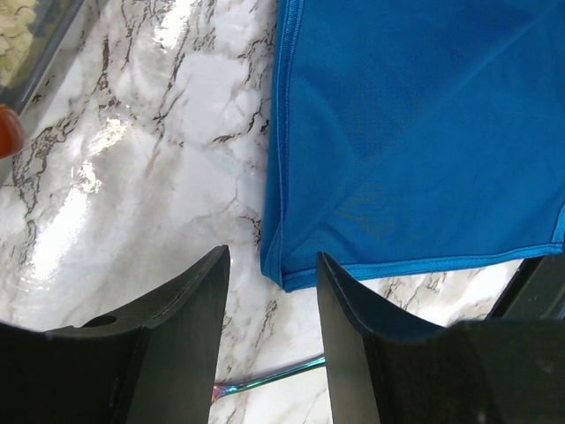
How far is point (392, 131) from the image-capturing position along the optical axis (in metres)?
0.190

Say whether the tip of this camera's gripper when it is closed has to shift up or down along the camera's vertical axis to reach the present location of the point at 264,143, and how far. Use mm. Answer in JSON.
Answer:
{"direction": "up", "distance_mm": 55}

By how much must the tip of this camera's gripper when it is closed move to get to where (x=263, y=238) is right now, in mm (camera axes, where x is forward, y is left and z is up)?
(32, 5, 7)

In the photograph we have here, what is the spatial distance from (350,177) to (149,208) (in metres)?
0.104

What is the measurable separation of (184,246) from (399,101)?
0.452 feet

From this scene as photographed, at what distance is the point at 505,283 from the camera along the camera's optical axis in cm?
26.4

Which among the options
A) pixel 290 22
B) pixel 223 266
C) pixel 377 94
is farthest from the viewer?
pixel 377 94

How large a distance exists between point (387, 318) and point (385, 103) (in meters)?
0.139

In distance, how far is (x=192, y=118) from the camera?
0.160m

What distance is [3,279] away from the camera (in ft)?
0.498

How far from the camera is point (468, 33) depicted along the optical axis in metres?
0.189

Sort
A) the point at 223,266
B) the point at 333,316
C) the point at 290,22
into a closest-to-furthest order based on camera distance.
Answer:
the point at 333,316, the point at 223,266, the point at 290,22

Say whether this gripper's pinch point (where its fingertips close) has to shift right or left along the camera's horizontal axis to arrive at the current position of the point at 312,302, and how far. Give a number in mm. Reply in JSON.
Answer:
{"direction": "right", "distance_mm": 23}

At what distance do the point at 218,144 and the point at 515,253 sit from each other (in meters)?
0.226

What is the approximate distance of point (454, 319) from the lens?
25.7 cm

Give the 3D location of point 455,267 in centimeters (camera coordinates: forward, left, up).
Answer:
(23.4, -11.6, -3.5)

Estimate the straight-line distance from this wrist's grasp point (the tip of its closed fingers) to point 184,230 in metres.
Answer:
0.051

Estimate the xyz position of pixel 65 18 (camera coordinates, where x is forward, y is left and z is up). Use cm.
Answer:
(13.2, 8.5, 7.6)

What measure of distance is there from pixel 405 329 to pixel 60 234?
0.501 feet

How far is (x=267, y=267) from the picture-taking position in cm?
17.9

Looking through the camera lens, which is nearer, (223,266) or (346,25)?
(223,266)

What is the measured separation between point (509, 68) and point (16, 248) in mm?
279

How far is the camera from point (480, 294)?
259mm

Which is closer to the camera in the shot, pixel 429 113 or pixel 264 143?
pixel 264 143

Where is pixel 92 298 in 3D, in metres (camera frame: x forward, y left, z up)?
(0.167, 0.094, -0.040)

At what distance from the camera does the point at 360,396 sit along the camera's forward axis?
63 mm

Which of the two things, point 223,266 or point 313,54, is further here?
point 313,54
